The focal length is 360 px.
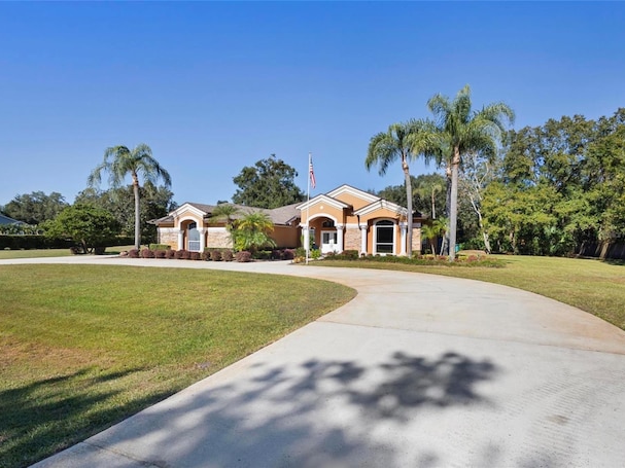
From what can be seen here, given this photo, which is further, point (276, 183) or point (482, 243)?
point (276, 183)

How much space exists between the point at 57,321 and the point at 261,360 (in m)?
5.43

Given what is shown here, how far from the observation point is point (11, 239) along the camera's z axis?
123ft

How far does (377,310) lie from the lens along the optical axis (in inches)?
297

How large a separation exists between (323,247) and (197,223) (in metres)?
10.5

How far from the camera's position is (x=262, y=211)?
94.2 feet

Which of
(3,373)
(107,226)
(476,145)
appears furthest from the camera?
(107,226)

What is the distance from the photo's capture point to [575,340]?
5437 mm

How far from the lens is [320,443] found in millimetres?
2772

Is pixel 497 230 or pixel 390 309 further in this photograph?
pixel 497 230

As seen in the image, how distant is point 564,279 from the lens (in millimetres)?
13075

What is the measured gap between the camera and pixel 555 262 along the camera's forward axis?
2260 centimetres

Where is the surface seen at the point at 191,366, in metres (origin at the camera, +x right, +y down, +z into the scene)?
(-1.62, 1.76, 4.70)

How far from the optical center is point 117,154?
1073 inches

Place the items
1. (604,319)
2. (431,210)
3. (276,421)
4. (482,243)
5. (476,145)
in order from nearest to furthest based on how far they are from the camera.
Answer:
1. (276,421)
2. (604,319)
3. (476,145)
4. (482,243)
5. (431,210)

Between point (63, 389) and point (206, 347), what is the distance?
1.84 metres

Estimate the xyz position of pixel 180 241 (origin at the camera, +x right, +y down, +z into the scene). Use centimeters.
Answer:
(-1118, 61, 2996)

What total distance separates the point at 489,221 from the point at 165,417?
35.2 metres

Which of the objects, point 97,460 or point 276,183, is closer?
point 97,460

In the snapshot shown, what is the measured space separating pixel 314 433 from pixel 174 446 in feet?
3.60

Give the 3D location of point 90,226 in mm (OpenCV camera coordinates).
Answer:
(-18584, -599, 29461)

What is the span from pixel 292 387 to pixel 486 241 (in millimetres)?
35944

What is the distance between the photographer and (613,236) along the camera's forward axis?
93.9 ft
